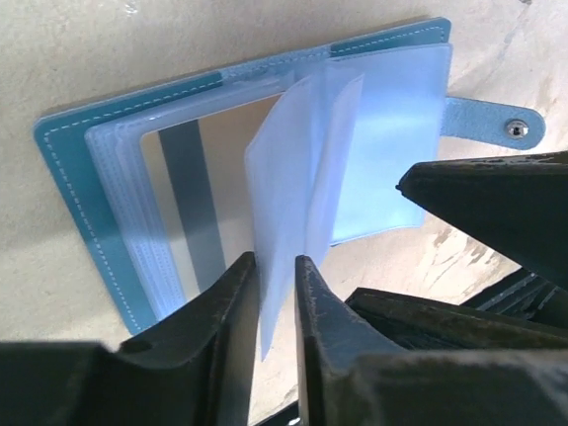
Does the silvery-grey card at 196,199 lie left or right of the jaws?
(A) left
(B) right
A

How far ahead, along the approach direction, is the silvery-grey card at 196,199 from the gripper fingers?
1.8 centimeters

